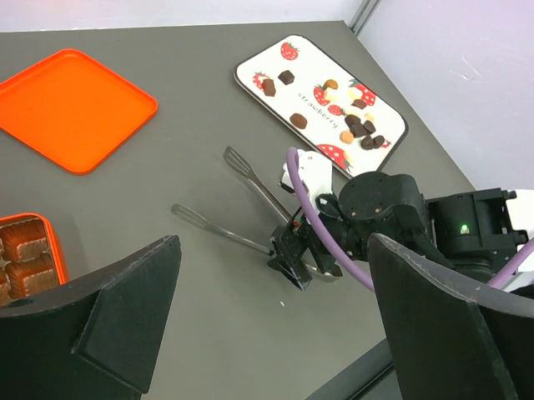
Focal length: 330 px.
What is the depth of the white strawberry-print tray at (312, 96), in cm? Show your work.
Actual size ≈ 35.2 cm
Edge pixels: (261, 53), (388, 157)
Size in the image = √((388 - 261)² + (157 - 53)²) = 164 px
Distance from the camera = focal length × actual size / size in the image = 330 × 35.2 / 164 = 70.8 cm
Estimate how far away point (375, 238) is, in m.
0.139
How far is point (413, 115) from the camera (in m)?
0.794
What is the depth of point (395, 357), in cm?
11.7
